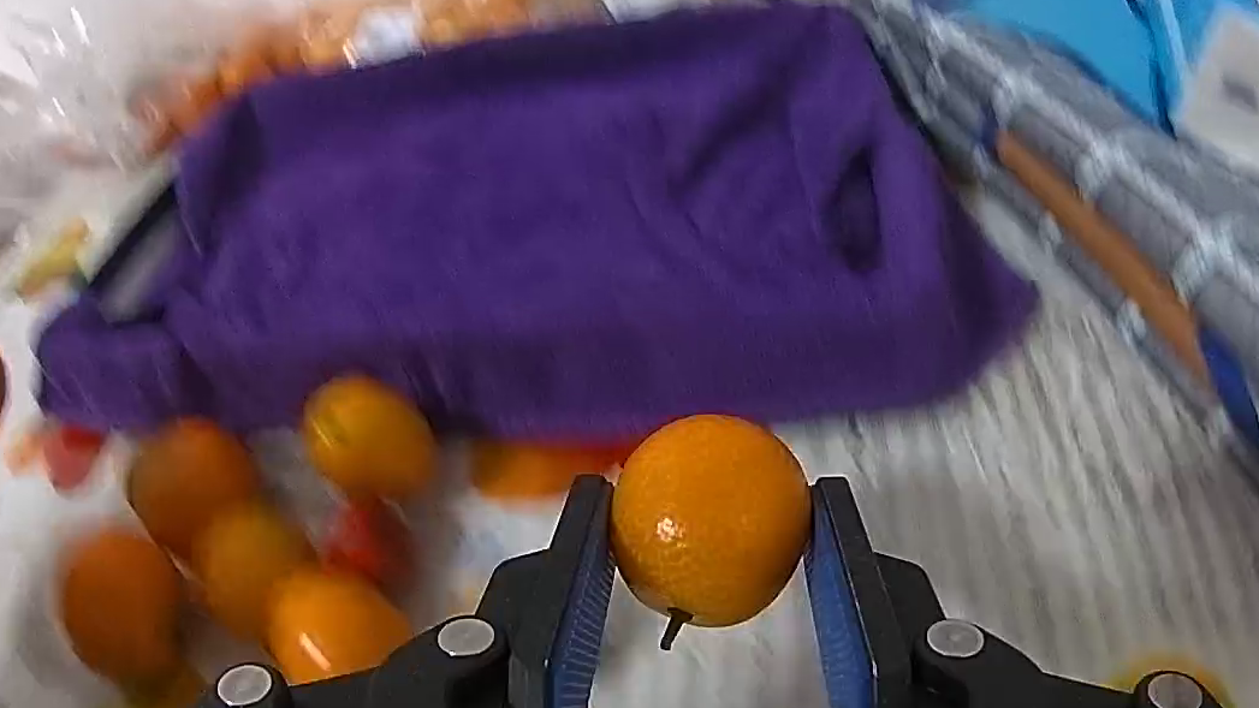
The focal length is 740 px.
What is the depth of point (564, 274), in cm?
24.3
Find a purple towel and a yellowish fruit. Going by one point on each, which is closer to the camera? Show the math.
Purple towel: at (612, 226), depth ≈ 25.9 cm
Yellowish fruit: at (712, 498), depth ≈ 10.5 cm
Comparison: 10.5 < 25.9
Closer to the camera: yellowish fruit
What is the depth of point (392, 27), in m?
0.394
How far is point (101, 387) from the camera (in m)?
0.200
